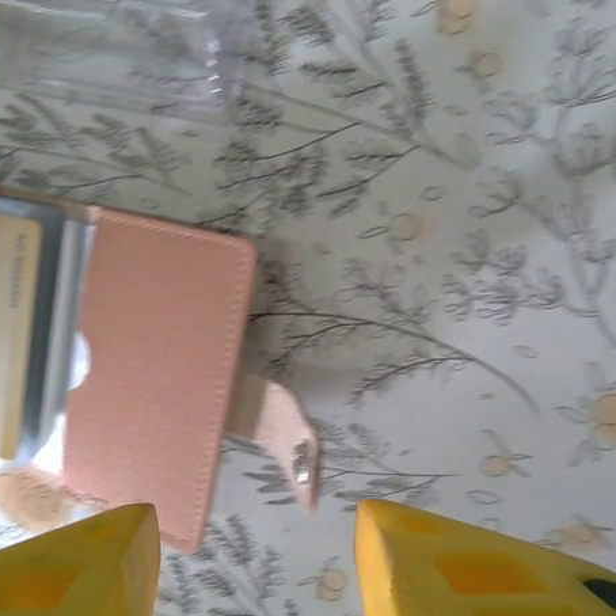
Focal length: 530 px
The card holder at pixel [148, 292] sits 9.7 cm from the gripper's fingertips.
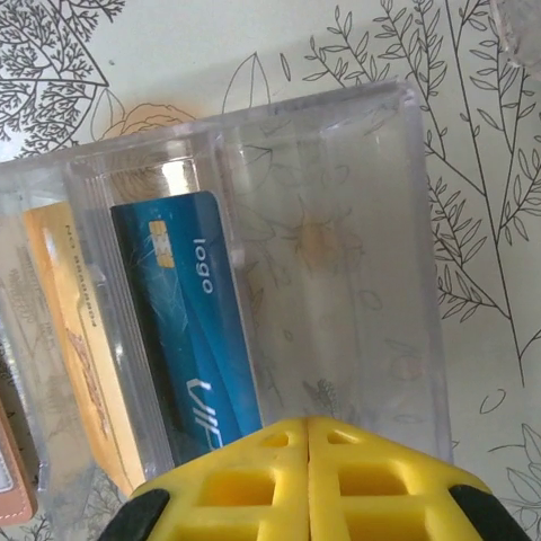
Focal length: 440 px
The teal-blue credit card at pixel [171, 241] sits 5.1 cm from the gripper's fingertips.
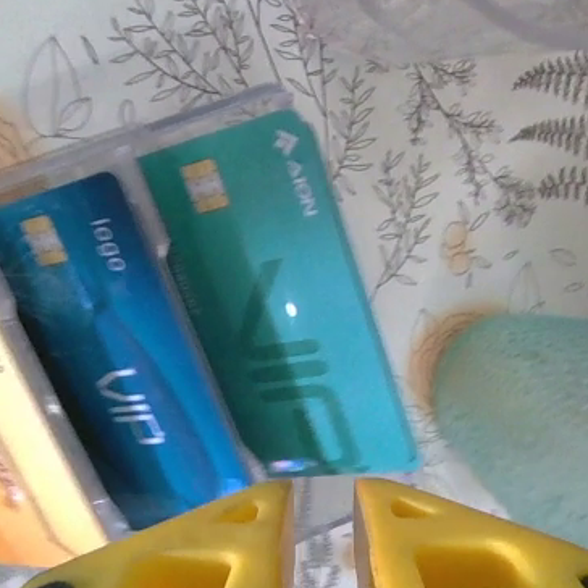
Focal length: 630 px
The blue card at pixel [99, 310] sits 7.0 cm from the gripper's fingertips.
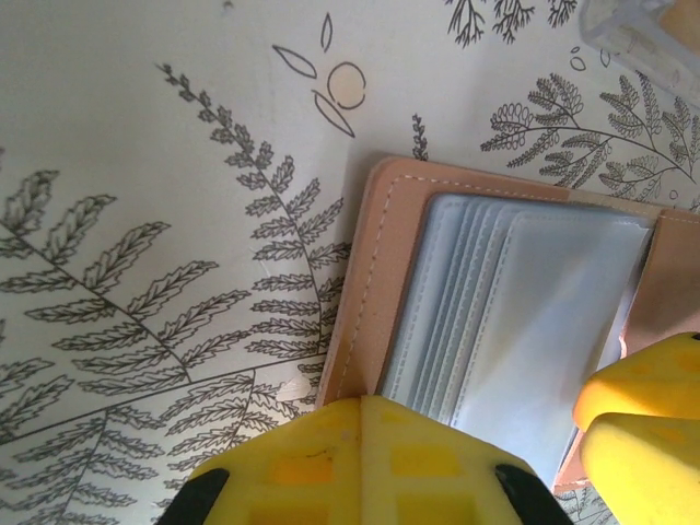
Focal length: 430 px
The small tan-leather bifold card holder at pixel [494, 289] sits 4.1 cm from the gripper's fingertips.
